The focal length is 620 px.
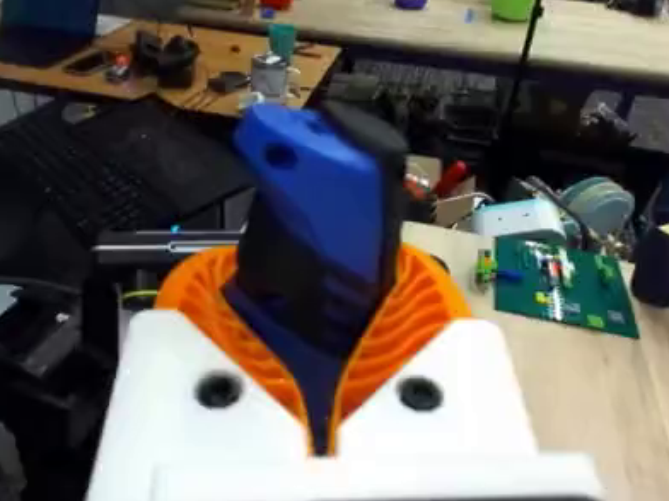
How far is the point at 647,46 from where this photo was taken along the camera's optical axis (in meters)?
2.285

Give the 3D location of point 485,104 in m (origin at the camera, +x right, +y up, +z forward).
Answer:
(0.682, 0.665, 2.848)

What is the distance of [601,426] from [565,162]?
1.851m

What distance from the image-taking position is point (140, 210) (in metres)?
0.901

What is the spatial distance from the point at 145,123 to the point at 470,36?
143.8 centimetres

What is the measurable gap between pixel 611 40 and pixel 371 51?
91.7cm

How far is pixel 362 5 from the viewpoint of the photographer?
8.068 feet

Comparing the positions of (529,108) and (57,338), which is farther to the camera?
(529,108)

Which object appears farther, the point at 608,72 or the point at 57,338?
the point at 608,72

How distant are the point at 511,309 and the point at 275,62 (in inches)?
38.92

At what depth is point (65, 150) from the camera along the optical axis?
104.8 cm

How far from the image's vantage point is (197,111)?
4.787 feet

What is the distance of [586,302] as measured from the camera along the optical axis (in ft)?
2.570

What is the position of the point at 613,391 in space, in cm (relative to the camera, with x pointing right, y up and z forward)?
(28.7, -14.5, 66.6)

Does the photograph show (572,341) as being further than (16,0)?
No

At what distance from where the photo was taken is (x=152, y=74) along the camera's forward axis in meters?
1.613

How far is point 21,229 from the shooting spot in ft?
4.793
